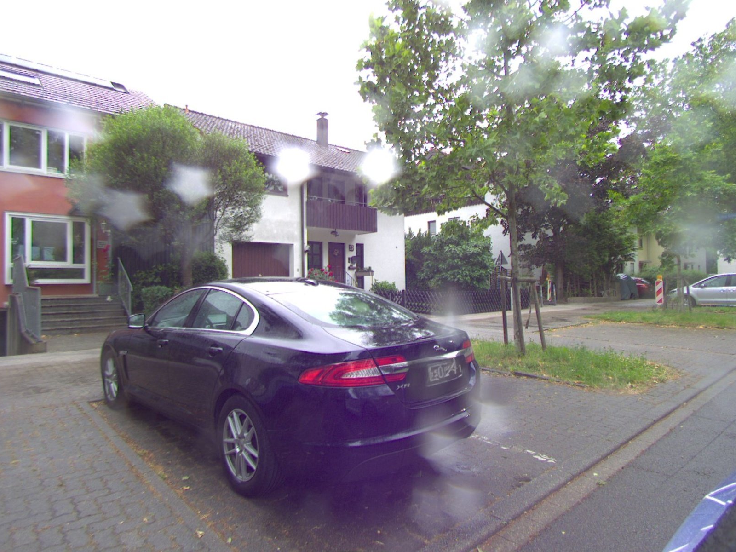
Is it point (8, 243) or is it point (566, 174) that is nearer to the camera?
point (8, 243)

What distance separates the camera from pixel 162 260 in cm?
1382

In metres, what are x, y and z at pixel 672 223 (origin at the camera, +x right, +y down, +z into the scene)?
(9.44, -1.57, 14.47)

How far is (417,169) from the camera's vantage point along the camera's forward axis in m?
7.04

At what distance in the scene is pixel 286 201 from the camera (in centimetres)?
1686

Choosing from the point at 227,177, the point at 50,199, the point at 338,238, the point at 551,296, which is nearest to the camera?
the point at 227,177

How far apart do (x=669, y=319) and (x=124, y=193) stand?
1586cm

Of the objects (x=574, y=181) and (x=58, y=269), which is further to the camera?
(x=574, y=181)

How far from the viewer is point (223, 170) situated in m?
11.9

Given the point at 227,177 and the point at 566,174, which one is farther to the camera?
the point at 566,174

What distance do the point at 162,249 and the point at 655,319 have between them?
15.7 meters

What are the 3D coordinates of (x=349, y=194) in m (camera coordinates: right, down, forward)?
(-0.84, -3.55, 20.60)

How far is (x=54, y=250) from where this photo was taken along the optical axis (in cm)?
1395

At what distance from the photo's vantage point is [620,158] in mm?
21768

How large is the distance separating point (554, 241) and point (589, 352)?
52.0 ft

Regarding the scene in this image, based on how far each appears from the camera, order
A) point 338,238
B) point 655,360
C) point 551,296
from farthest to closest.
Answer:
point 551,296, point 338,238, point 655,360

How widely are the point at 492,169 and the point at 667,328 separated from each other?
29.4ft

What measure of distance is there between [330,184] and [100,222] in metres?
9.74

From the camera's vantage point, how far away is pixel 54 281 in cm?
1386

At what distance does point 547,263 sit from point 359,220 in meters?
14.2

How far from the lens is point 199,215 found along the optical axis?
1238 cm

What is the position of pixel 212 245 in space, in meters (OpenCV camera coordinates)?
(-4.54, -0.86, 13.17)

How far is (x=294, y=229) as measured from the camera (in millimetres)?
17084
